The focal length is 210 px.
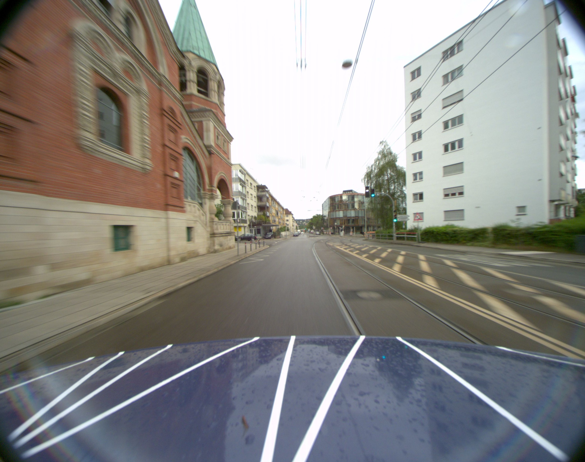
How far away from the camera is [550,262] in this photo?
889 cm

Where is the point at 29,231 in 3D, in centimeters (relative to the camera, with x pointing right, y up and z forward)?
(-634, 5, 493)

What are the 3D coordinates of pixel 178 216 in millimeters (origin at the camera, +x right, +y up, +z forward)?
(-6055, 862, 10804)

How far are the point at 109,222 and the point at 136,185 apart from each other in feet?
6.66

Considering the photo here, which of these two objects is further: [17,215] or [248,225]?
[248,225]

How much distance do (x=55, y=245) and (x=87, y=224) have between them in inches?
40.5

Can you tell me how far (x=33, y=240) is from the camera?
500cm

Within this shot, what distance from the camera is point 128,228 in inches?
310

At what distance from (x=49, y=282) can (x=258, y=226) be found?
52908 mm

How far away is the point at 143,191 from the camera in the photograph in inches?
344

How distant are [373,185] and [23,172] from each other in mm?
39826

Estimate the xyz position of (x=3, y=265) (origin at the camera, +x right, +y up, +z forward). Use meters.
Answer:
(-6.32, -0.70, 4.48)

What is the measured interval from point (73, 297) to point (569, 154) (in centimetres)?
5257

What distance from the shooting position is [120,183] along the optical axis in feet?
25.0

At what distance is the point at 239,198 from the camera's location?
1692 inches

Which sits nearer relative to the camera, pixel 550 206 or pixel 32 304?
pixel 32 304

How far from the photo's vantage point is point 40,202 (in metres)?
5.25

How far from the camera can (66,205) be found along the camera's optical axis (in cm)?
585

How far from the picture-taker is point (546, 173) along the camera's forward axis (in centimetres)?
2032

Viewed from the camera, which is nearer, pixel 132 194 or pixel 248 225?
pixel 132 194

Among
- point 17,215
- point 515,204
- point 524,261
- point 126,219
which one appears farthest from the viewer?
point 515,204

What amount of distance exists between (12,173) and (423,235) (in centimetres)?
2631

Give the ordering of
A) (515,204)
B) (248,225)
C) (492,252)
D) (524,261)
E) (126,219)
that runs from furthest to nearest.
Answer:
(248,225)
(515,204)
(492,252)
(524,261)
(126,219)
